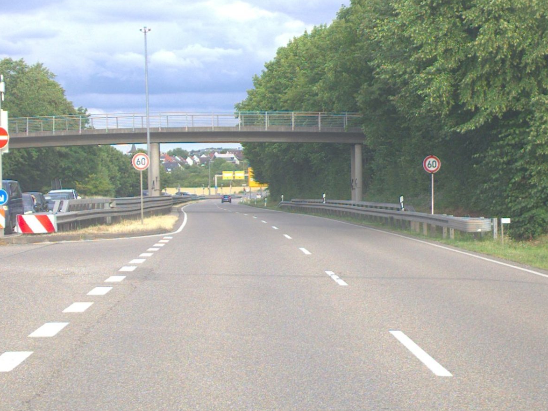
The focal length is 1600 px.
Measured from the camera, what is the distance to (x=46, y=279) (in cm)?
2610

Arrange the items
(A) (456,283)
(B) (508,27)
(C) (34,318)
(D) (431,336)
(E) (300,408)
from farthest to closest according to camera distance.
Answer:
(B) (508,27), (A) (456,283), (C) (34,318), (D) (431,336), (E) (300,408)

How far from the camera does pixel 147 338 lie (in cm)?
1597

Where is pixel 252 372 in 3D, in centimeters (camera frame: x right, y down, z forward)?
(-18, 135, 1307)

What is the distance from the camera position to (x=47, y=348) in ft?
48.9

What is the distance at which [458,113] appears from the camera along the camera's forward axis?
47.7 m

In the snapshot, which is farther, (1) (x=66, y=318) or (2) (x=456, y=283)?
(2) (x=456, y=283)

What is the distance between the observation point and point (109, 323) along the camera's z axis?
17.7m

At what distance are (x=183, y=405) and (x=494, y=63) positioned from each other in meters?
37.1

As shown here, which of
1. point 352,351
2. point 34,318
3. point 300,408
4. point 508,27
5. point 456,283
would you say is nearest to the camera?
point 300,408

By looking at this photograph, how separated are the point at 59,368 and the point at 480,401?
376 cm

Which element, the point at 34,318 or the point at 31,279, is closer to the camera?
the point at 34,318

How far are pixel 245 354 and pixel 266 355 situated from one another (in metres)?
0.19

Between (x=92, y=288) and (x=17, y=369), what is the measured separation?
10316 millimetres

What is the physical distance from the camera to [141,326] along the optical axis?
17191 millimetres

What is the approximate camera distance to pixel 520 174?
1927 inches

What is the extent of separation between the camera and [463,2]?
4766 centimetres

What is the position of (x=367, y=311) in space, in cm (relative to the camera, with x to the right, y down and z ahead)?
(113, 128, 1949)

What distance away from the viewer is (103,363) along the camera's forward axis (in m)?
13.8

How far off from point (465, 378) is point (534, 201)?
120ft

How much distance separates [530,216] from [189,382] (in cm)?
3747

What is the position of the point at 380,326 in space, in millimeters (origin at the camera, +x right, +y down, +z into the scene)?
(1165, 1311, 17454)

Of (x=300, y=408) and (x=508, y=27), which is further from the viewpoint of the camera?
(x=508, y=27)
